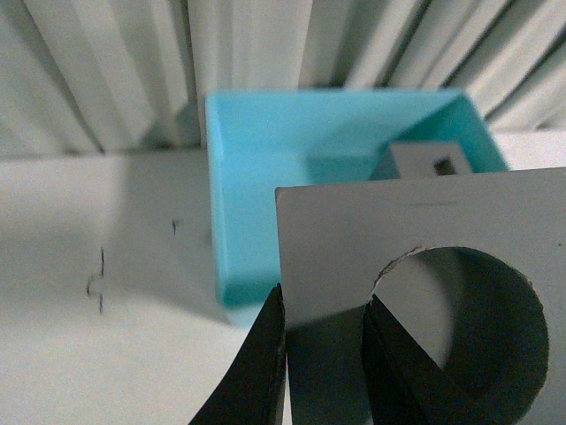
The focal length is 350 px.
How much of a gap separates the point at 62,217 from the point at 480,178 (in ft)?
1.38

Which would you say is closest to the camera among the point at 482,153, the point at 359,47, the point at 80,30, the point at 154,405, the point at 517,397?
the point at 517,397

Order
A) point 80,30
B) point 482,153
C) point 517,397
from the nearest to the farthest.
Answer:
point 517,397
point 80,30
point 482,153

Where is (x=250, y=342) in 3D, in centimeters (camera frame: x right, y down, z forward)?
(-0.7, 2.7, 7.5)

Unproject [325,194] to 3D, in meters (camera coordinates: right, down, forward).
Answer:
(0.012, -0.006, 0.097)

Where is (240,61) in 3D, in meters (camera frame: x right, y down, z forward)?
(-0.041, -0.154, 0.348)

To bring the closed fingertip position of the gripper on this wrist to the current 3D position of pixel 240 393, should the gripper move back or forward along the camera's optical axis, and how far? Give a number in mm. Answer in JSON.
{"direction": "back", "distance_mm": 39}

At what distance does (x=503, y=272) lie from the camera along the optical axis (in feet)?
0.32

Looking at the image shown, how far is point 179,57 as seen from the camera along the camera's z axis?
1.112 feet

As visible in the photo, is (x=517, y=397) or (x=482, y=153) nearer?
(x=517, y=397)

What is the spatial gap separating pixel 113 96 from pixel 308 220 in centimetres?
34.7

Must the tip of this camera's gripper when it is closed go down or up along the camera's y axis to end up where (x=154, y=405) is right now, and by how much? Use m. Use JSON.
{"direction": "down", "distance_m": 0.147}

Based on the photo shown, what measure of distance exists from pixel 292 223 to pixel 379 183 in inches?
1.05

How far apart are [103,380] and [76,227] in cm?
16.6

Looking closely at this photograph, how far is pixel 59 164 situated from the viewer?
42.3 centimetres

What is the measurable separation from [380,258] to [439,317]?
0.104ft

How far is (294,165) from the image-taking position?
18.07 inches

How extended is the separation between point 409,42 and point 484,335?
14.39 inches

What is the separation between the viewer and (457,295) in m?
0.11

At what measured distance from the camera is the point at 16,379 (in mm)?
313

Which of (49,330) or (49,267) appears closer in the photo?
(49,330)

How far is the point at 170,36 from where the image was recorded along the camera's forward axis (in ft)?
1.04

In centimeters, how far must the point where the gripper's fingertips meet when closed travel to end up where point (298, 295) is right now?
1.1

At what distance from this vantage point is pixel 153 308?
13.99 inches

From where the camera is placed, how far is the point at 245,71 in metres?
0.36

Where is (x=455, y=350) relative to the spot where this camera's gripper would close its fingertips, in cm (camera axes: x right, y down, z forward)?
(4.3, 1.8, 0.3)

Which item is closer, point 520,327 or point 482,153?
point 520,327
